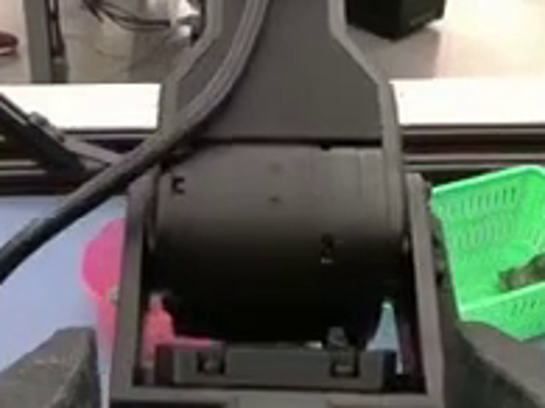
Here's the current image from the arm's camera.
Of point 487,166 and point 138,46, the one sitting further away is point 138,46.
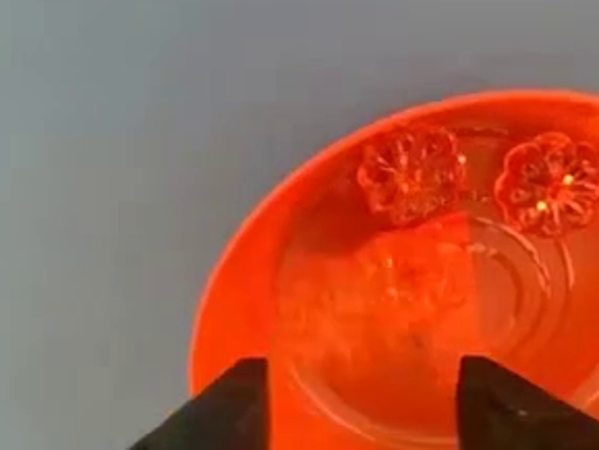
Of point 266,94 and point 110,363, the one sitting further away is point 110,363.
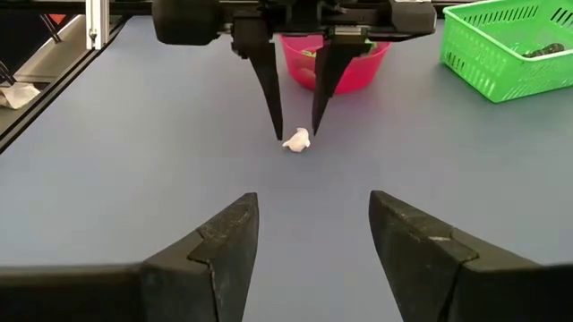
Of point 280,306 and point 282,53, the one sitting further away is point 282,53.
